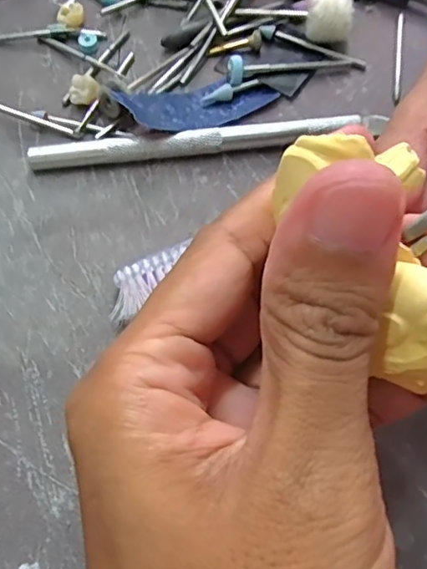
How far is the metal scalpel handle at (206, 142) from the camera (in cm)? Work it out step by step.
Opposite edges: (27, 160), (386, 124)
Actual span ~ 12.6 cm
Apparent span = sqrt((386 - 27)**2 + (160 - 124)**2) = 361 px
Focal length ~ 520 px
Distance = focal length * actual span / apparent span = 520 * 12.6 / 361 = 18.1 cm
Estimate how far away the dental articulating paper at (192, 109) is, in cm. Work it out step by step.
Opposite edges: (119, 105), (280, 94)
Actual span ~ 5.7 cm
Apparent span = sqrt((280 - 119)**2 + (105 - 94)**2) = 161 px
Distance = focal length * actual span / apparent span = 520 * 5.7 / 161 = 18.4 cm
